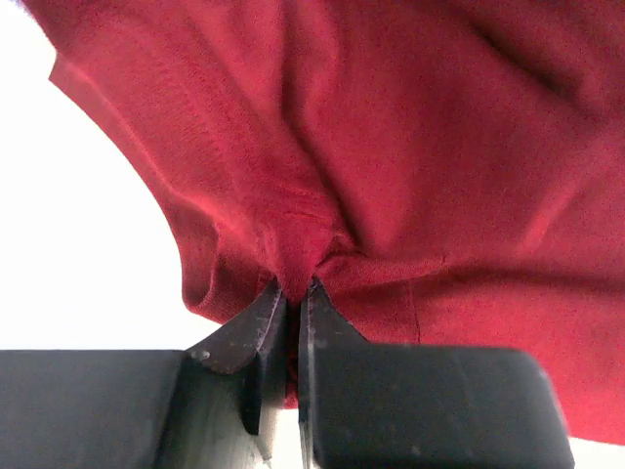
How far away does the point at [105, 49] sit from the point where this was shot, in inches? about 4.9 in
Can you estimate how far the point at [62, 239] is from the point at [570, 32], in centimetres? about 18.6 cm
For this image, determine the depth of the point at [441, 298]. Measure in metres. about 0.149 m
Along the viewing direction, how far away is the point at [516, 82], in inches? about 5.0 in
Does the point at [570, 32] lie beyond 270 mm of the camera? no
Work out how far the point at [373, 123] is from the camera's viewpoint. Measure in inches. about 5.2 in
